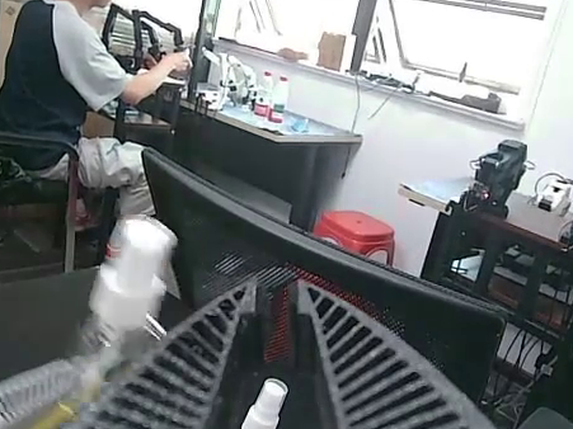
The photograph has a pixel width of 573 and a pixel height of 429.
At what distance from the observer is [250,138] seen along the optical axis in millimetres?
2298

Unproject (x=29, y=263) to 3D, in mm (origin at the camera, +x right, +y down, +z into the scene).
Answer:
(-821, 155, 1906)

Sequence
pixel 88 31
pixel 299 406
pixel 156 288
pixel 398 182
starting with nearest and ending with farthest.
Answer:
pixel 156 288 → pixel 299 406 → pixel 88 31 → pixel 398 182

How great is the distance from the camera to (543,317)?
1106 mm

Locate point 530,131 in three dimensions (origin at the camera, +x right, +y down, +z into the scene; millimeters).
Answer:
(785, -268, 1809)

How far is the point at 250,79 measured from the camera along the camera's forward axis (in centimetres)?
228.0

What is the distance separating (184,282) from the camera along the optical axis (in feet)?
2.42

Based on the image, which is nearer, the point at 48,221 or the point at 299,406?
the point at 299,406

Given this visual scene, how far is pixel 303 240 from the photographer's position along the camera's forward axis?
530mm

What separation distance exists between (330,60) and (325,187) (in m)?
0.54

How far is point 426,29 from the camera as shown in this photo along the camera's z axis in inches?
83.47

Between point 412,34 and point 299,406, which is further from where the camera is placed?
point 412,34

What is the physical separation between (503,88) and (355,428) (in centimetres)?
202.8

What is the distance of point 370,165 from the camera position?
2213mm

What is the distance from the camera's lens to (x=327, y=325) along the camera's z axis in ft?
0.36

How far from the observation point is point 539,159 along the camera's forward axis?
1.79m

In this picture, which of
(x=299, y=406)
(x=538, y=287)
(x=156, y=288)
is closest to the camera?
(x=156, y=288)

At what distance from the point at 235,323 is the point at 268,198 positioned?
2.16m

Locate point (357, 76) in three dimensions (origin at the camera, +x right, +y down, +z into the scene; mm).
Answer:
(283, -549, 2259)

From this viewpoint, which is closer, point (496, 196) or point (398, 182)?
point (496, 196)

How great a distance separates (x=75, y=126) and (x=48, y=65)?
0.20 meters

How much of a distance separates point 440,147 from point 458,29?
43.7 centimetres

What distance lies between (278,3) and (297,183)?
98.6 cm
